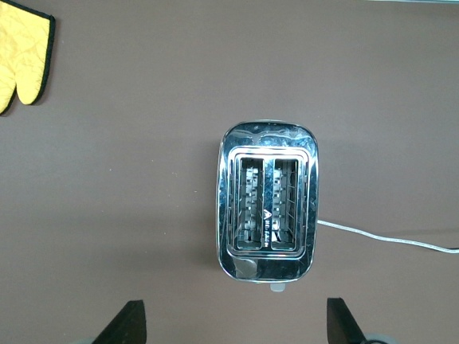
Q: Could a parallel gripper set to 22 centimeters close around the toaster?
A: yep
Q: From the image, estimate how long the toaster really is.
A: about 24.4 centimeters
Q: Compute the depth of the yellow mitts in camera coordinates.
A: about 59.8 centimeters
